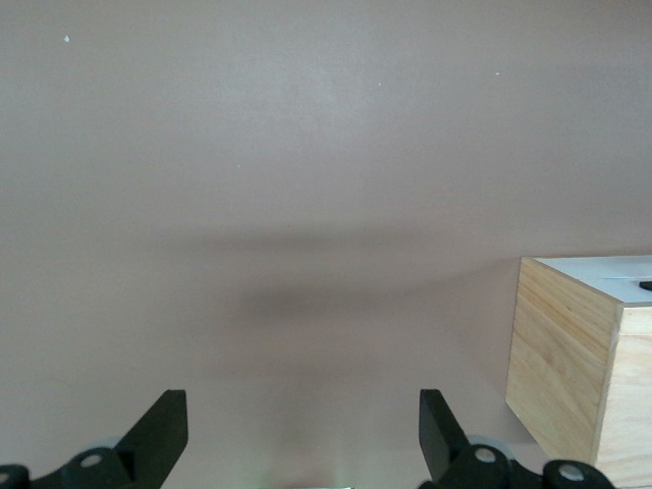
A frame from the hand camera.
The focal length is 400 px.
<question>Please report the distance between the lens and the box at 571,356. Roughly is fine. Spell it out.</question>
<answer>Forty-nine centimetres.</answer>
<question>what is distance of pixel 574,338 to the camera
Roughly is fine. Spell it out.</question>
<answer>Forty-eight centimetres.</answer>
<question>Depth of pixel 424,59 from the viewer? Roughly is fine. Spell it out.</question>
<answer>Fifty-two centimetres.</answer>
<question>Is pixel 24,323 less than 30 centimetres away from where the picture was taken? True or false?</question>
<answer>False.</answer>
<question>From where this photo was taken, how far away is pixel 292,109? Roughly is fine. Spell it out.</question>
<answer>Fifty-three centimetres.</answer>
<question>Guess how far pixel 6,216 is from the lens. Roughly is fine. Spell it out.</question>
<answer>Fifty-four centimetres.</answer>
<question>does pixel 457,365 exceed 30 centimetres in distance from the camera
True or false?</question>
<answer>True.</answer>
